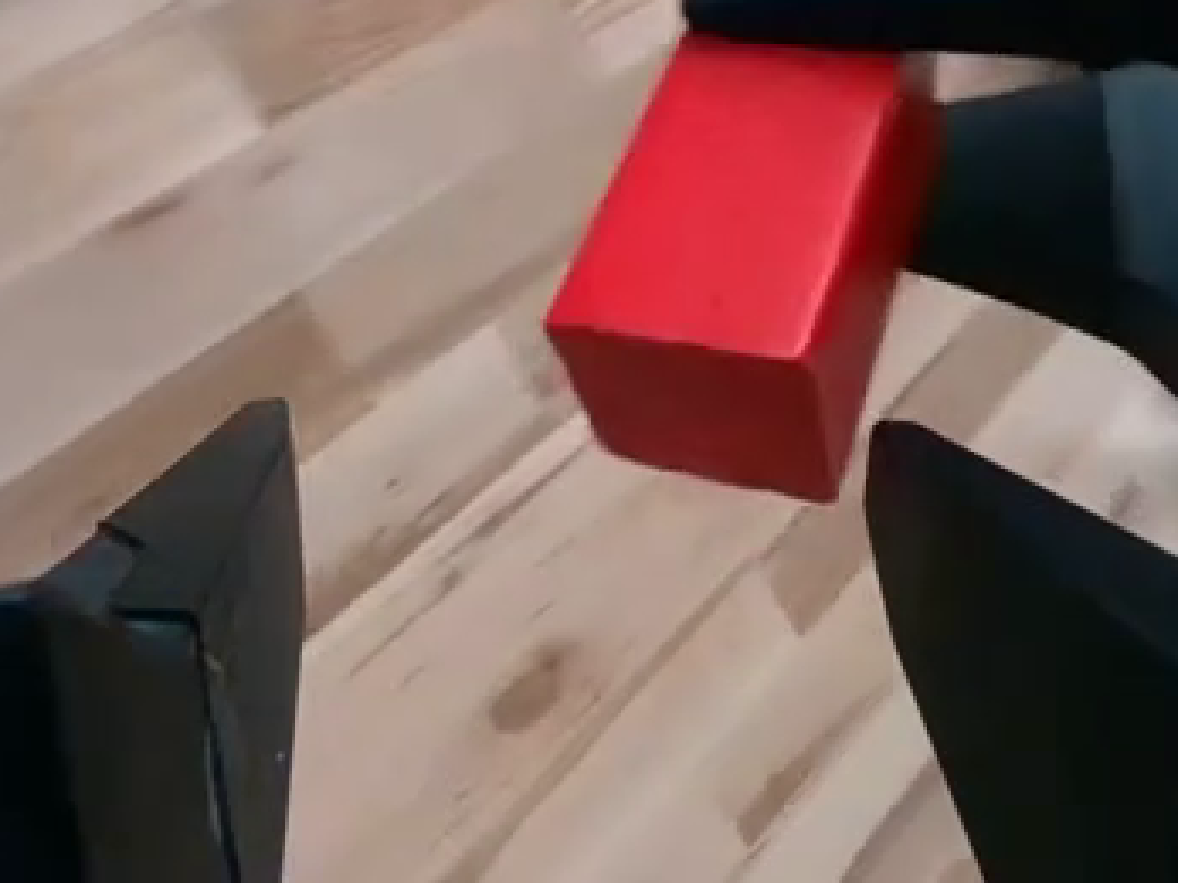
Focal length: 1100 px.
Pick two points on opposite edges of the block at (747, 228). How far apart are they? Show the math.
Actual size ≈ 5.2 cm
Opposite edges: (672, 470), (804, 48)
Size in pixels = √((804 − 672)² + (470 − 48)²) = 442 px
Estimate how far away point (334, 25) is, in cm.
33.8
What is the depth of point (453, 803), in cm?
34.1
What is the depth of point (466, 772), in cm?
34.4
